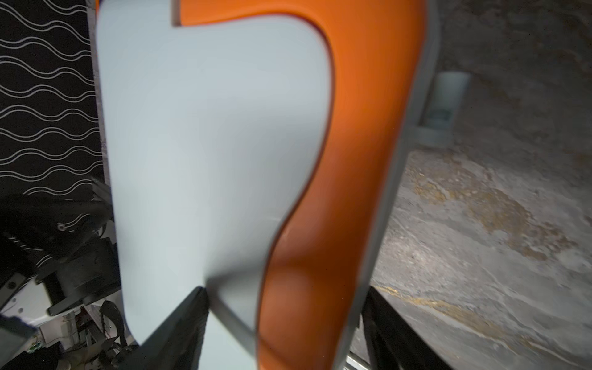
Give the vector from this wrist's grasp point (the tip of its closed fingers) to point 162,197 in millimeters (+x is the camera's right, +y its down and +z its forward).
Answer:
(-58, -43, 1)

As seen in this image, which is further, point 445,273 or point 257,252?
point 445,273

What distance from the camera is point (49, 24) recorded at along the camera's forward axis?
1.369 feet

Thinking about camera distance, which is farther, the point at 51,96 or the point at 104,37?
the point at 51,96

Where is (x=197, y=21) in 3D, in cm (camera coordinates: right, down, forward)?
(-2.8, -4.7, 6.5)

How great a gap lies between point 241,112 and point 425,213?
0.182 metres

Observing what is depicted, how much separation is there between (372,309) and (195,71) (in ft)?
0.344

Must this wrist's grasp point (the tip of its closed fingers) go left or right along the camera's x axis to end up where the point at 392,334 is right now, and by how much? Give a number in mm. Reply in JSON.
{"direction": "right", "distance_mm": 35}

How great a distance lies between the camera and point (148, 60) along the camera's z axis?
82 millimetres

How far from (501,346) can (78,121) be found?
785 mm

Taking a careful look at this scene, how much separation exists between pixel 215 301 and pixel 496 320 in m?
0.221

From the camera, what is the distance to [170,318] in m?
0.073

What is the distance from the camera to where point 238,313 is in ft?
0.282

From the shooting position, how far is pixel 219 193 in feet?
0.250

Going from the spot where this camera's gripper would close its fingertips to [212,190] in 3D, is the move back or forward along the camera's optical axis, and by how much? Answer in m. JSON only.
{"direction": "back", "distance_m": 0.017}

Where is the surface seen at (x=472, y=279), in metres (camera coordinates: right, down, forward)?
(0.153, 0.076, 0.170)

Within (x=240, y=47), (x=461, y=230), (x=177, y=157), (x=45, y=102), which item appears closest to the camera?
(x=240, y=47)

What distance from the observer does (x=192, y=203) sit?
0.086 meters

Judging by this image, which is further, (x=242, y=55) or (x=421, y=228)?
(x=421, y=228)

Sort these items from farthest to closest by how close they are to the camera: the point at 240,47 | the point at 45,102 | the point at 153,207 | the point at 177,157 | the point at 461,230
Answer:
1. the point at 45,102
2. the point at 461,230
3. the point at 153,207
4. the point at 177,157
5. the point at 240,47

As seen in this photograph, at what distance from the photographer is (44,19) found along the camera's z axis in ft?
1.347

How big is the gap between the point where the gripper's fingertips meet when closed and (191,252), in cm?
4.9

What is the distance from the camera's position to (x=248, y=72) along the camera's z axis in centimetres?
5.9

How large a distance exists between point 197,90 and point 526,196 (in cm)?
21.7

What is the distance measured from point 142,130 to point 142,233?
5.6cm

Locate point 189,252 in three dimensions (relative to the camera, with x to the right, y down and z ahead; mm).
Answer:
(-45, 31, 96)

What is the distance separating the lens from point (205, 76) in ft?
0.221
